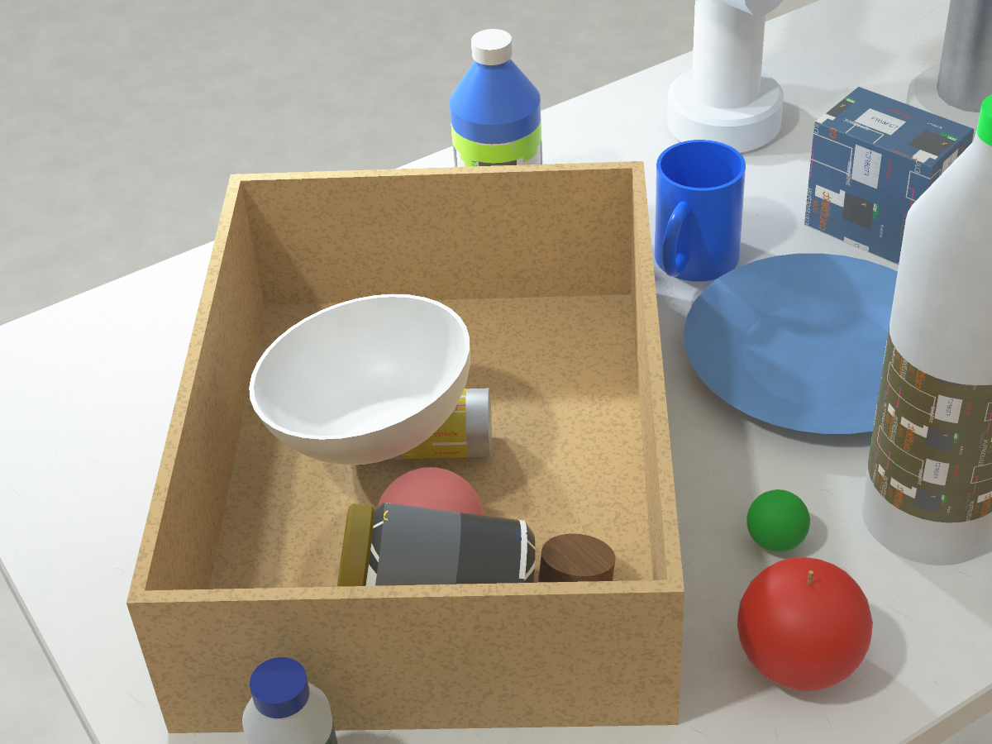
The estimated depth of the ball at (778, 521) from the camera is 98.2 cm.
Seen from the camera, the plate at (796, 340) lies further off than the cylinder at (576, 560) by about 19.3 cm.
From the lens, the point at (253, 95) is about 282.1 cm away.
